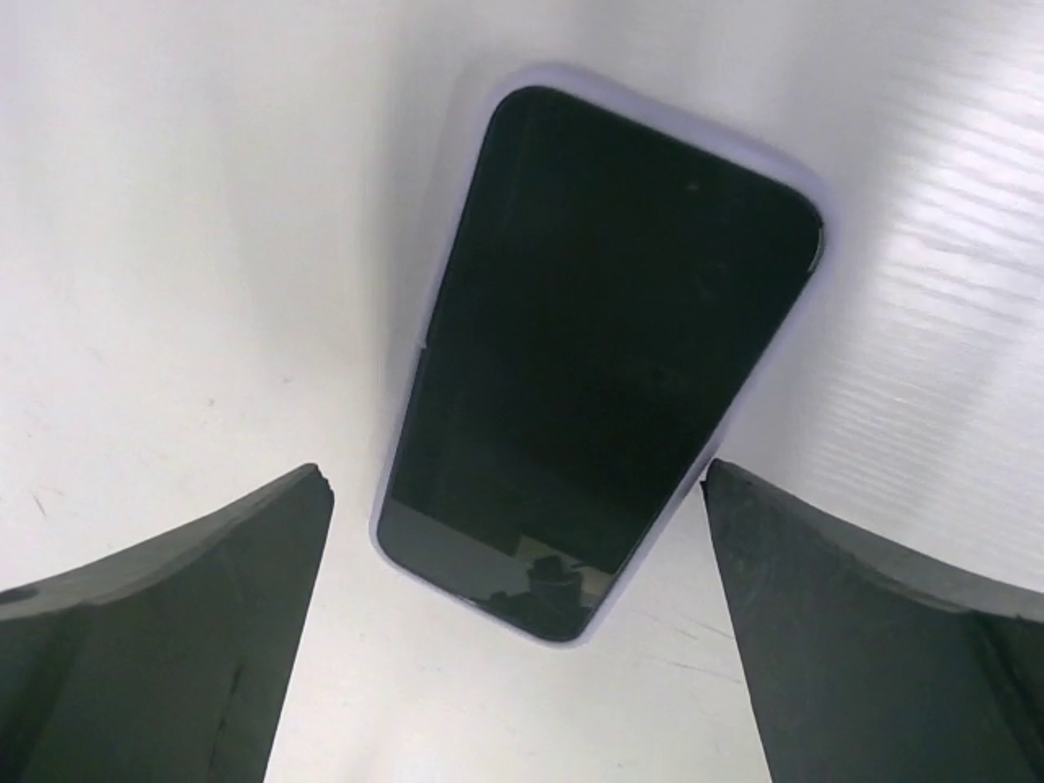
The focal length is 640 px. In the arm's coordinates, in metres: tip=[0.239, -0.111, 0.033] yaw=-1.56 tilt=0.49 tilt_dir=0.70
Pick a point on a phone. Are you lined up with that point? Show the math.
Phone: pixel (637, 252)
Where the gripper would land: (542, 434)
Error right in the picture ~ 0.021 m
Error up in the picture ~ 0.050 m
Picture right, in the arm's axes = (cos(yaw), sin(yaw)) = (cos(-1.56), sin(-1.56)) = (0.011, -1.000)
Picture up, in the arm's axes = (-sin(yaw), cos(yaw)) = (1.000, 0.011)
Move = error right * picture right + error up * picture up = 0.021 * (0.011, -1.000) + 0.050 * (1.000, 0.011) = (0.050, -0.020) m
New position = tip + move = (0.239, -0.111) + (0.050, -0.020) = (0.289, -0.131) m
Length of the move = sqrt(0.050**2 + (-0.020)**2) = 0.054 m
Lined up (within 0.02 m)? 0.054 >= 0.02, so no
